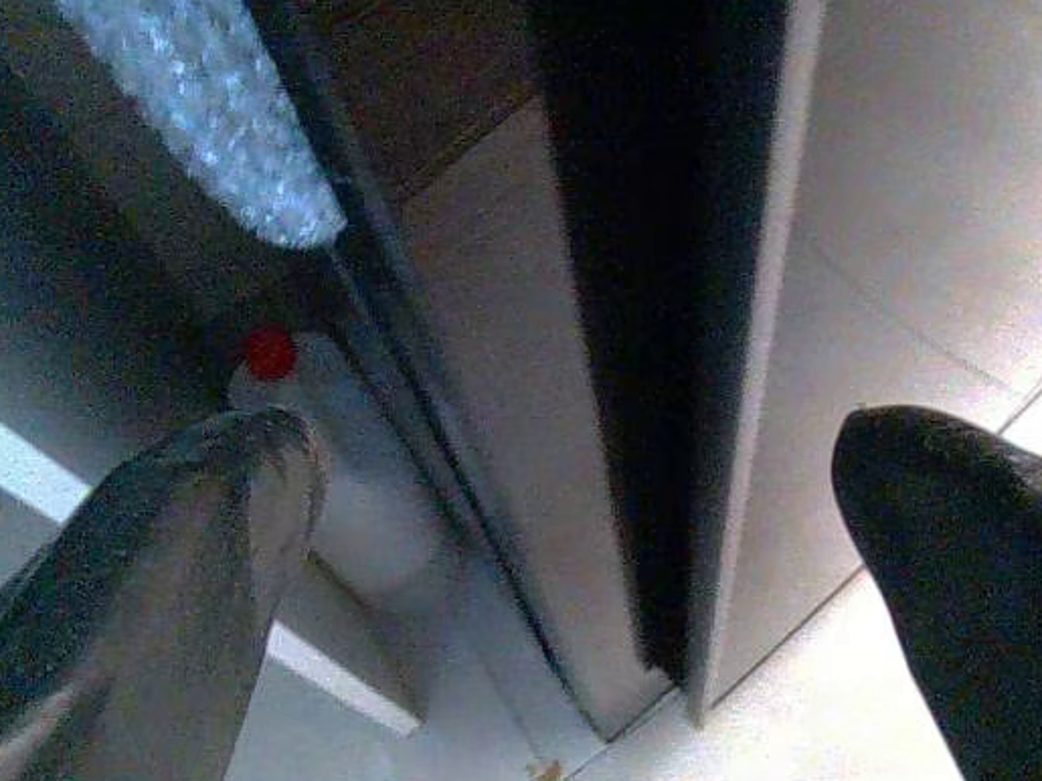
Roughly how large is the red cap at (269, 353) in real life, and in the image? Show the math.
Real span ≈ 3.5 cm
Endpoints: (245, 353), (296, 353)
Span in pixels = 296 - 245 = 51 px
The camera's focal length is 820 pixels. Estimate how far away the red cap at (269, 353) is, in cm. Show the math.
Depth = focal length × real span / span in pixels = 820 × 3.5 / 51 = 56.3 cm
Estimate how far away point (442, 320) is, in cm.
19.9
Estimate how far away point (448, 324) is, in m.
0.201
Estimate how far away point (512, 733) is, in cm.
74.3
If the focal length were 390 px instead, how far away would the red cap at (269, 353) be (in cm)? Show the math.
Depth = focal length × real span / span in pixels = 390 × 3.5 / 51 = 26.8 cm
